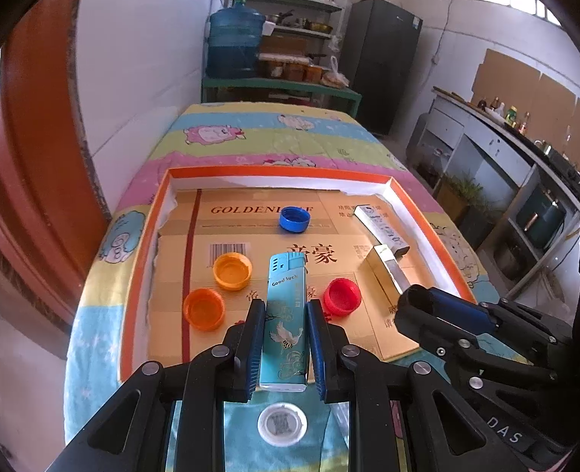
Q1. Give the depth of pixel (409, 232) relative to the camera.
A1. 27.3cm, roughly.

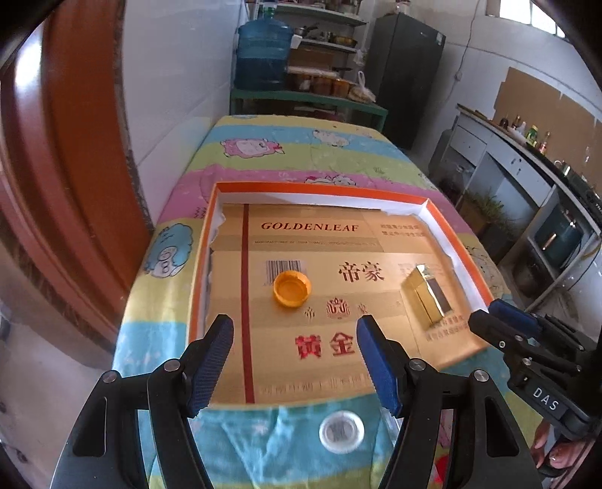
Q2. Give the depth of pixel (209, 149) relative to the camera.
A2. 38.7cm, roughly.

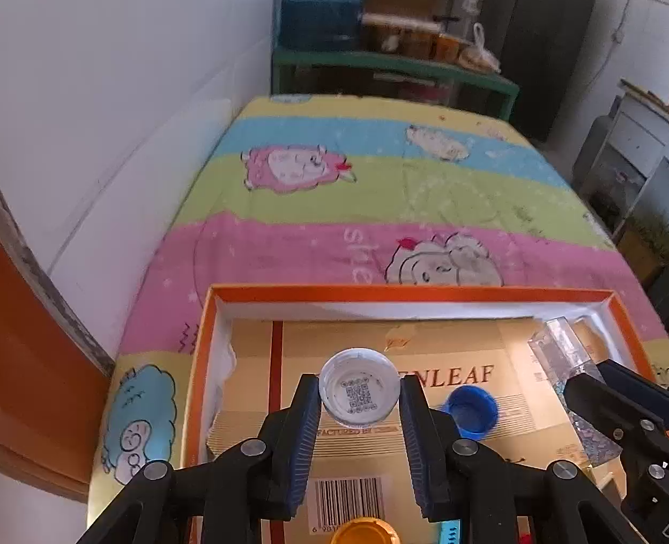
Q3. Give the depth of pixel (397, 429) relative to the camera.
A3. 15.5cm, roughly.

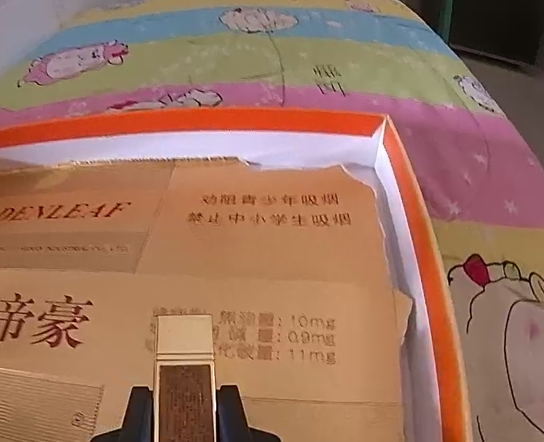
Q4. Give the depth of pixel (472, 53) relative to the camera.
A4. 190.5cm, roughly.

